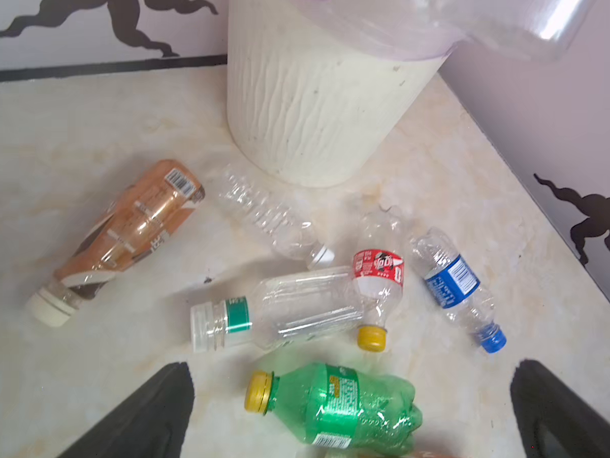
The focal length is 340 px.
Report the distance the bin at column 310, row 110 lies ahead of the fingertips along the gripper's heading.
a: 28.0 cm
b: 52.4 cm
a
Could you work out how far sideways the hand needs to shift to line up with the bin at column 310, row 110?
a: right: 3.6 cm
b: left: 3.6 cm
b
